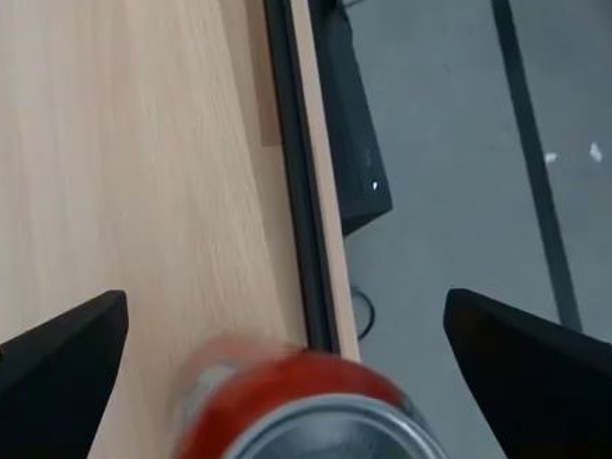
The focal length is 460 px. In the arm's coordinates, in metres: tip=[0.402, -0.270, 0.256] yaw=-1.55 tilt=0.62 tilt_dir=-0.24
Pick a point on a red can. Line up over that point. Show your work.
Red can: pixel (303, 414)
Where the gripper would land: (230, 321)
Error right in the picture ≈ 0.000 m
Error up in the picture ≈ -0.024 m
Picture right, in the arm's axes = (cos(yaw), sin(yaw)) = (cos(-1.55), sin(-1.55)) = (0.021, -1.000)
Picture up, in the arm's axes = (-sin(yaw), cos(yaw)) = (1.000, 0.021)
Move = error right * picture right + error up * picture up = 0.000 * (0.021, -1.000) + (-0.024) * (1.000, 0.021) = (-0.024, -0.001) m
New position = tip + move = (0.402, -0.270) + (-0.024, -0.001) = (0.378, -0.271) m
Length of the move = sqrt((-0.024)^2 + (-0.001)^2) = 0.024 m
Lined up to begin with (within 0.02 m)? 0.024 >= 0.02, so no
